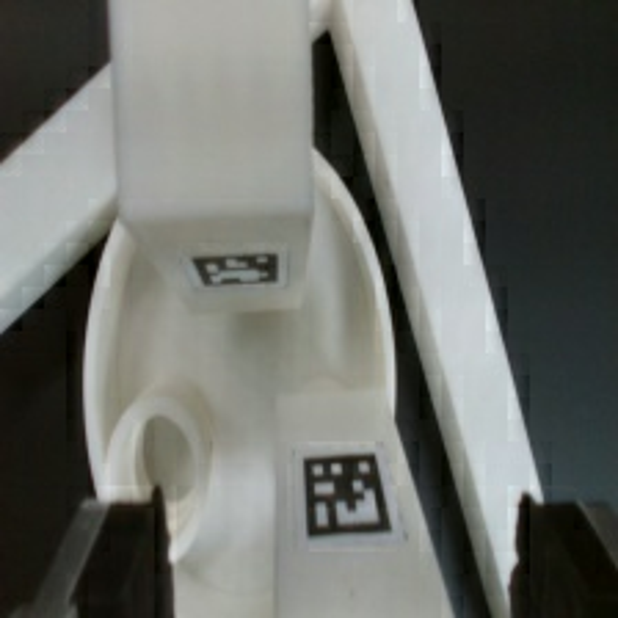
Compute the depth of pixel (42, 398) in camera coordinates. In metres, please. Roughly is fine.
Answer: I'd estimate 0.17 metres.
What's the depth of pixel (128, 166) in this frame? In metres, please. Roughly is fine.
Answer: Looks like 0.08 metres.
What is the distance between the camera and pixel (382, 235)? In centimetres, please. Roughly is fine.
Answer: Estimated at 17 centimetres.
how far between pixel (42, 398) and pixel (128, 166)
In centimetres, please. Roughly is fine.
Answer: 12 centimetres or so.
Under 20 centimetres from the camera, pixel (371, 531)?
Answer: yes
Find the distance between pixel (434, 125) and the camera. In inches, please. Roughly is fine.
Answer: It's about 6 inches away.
